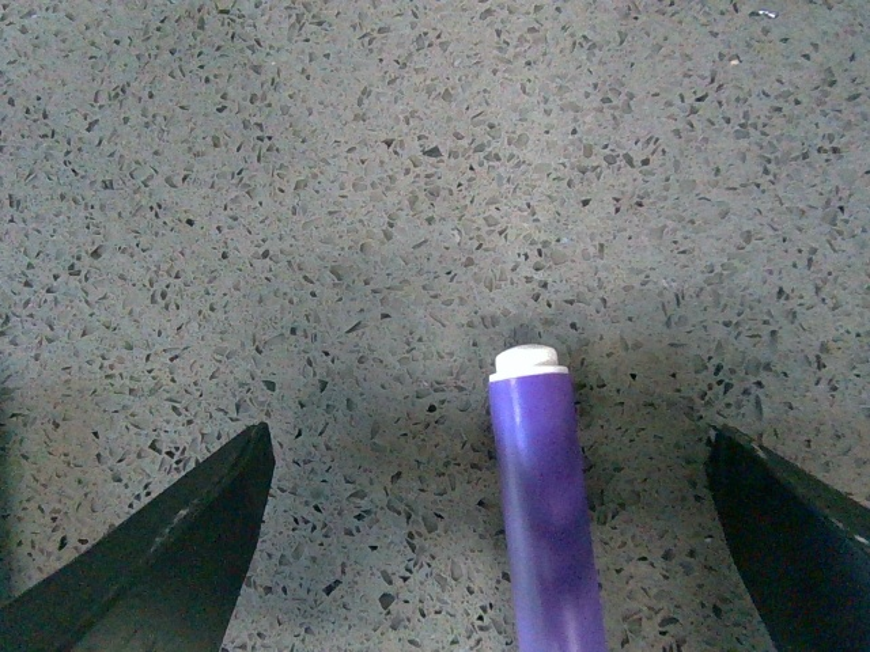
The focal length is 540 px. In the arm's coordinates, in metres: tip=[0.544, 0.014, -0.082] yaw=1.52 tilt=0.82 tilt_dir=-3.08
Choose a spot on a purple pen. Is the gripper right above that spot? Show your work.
Purple pen: pixel (544, 516)
Where the gripper would land: (482, 447)
Offset right in the image ≈ 0.011 m
Offset up in the image ≈ -0.011 m
Image right, in the arm's axes = (cos(yaw), sin(yaw)) = (cos(1.52), sin(1.52)) = (0.051, 0.999)
Image up, in the arm's axes = (-sin(yaw), cos(yaw)) = (-0.999, 0.051)
Move = offset right × image right + offset up × image up = 0.011 × (0.051, 0.999) + (-0.011) × (-0.999, 0.051) = (0.012, 0.010) m
Goal = tip + move = (0.544, 0.014) + (0.012, 0.010) = (0.556, 0.024) m
Distance to move = √(0.012² + 0.010²) = 0.016 m
Lined up (within 0.02 m)? 0.016 < 0.02, so yes
